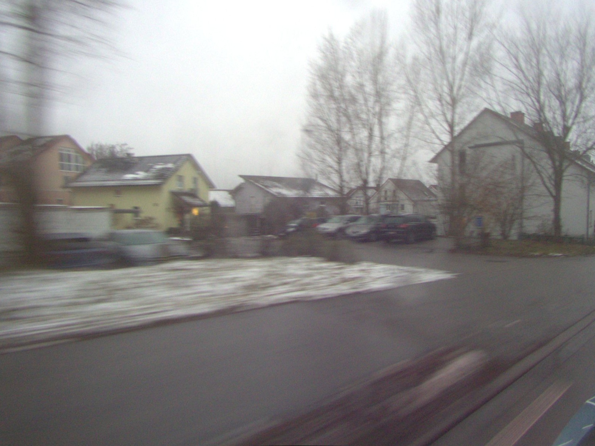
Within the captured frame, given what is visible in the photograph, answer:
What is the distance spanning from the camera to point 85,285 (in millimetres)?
5953

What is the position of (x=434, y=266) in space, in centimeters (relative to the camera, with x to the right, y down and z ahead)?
(424, 128, 1138)

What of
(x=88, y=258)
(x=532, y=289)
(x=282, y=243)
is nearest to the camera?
(x=532, y=289)

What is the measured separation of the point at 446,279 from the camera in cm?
848

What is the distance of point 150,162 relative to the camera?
38212 mm

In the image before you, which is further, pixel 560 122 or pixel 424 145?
pixel 424 145

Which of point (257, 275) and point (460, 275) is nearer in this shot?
point (257, 275)

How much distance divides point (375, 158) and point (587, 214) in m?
15.1

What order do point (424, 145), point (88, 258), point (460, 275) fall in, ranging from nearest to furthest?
1. point (460, 275)
2. point (88, 258)
3. point (424, 145)

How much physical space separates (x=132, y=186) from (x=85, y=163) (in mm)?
18351

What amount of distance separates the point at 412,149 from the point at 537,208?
1028cm

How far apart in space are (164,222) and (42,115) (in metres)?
27.5

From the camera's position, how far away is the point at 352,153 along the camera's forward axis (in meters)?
27.2

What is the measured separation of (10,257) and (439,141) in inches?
1003

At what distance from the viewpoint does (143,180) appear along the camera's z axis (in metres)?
35.2

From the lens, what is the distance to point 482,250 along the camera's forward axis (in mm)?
16053

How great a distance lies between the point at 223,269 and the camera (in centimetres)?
783

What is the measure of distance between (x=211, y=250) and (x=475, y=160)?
978 inches

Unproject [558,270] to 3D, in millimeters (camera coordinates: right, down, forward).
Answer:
(7593, 1316, 10662)

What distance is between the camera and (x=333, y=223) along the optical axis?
24.9 m

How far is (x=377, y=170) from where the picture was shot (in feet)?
90.5

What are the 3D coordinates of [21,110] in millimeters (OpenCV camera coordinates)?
(-6688, -2617, 9003)

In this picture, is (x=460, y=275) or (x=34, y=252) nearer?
(x=34, y=252)
